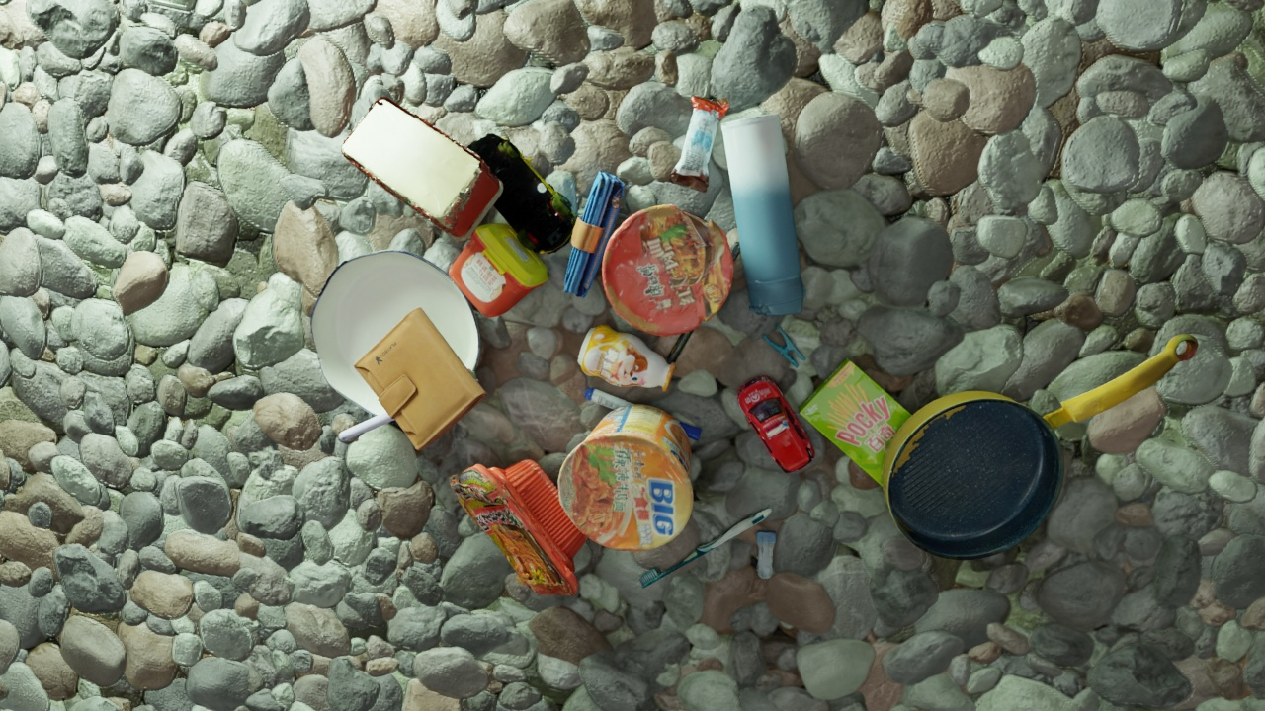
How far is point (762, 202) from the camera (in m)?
0.961
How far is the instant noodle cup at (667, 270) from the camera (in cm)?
98.8
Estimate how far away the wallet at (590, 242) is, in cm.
100.1
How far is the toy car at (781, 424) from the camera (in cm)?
105.1
